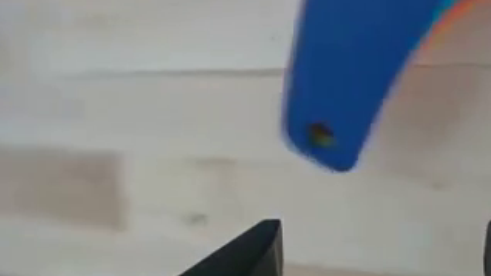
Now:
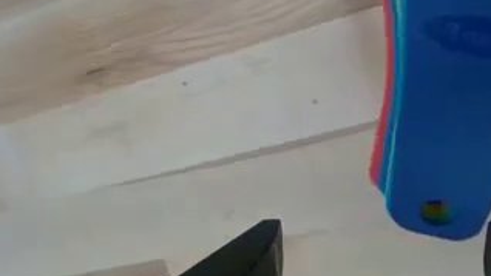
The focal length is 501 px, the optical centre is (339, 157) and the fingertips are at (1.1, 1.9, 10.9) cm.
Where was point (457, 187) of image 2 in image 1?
[339, 112]
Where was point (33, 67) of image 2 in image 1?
out of view
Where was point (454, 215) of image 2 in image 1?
[336, 143]
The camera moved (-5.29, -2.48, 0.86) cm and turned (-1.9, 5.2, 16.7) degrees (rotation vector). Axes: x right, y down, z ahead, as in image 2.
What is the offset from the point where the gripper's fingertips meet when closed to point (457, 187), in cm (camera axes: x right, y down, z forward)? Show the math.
In image 1: (339, 112)
Lens distortion: small
Corrected for the turn = (339, 112) rotated by (1.9, -5.2, -16.7) degrees = (278, 104)
Shift in x = 278 - 457 = -179 px
Pixels from centre = 278 - 339 = -61 px
Depth = (focal length · move right - pixels from centre · move ahead) / shift = (501 · (-5.29) - (-61) · 0.86) / (-179) = (-2650.29 - (-52.46)) / (-179) = -2597.83 / (-179) = 14.5 cm
Right of the camera = (x - centre x) · depth / focal length = (457 - 339) · 14.5 / 501 = 3.4 cm
Down from the camera = (y - centre y) · depth / focal length = (187 - 157) · 14.5 / 501 = 0.9 cm
Offset = (right, down, depth) - fingertips = (3.4, 0.9, 14.5) - (1.1, 1.9, 10.9) = (2.3, -1.0, 3.6) cm
Would the fingertips close on that exact spot? no
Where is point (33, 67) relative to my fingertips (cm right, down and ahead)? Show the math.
In image 1: out of view, so can't triangulate
Estimated depth ≈ 22.8 cm
Right of the camera ≈ -14.1 cm
Down from the camera ≈ -4.2 cm
Offset = (right, down, depth) - fingertips = (-14.1, -4.2, 22.8) - (1.1, 1.9, 10.9) = (-15.2, -6.1, 11.9) cm
Would the fingertips close on that exact spot? no
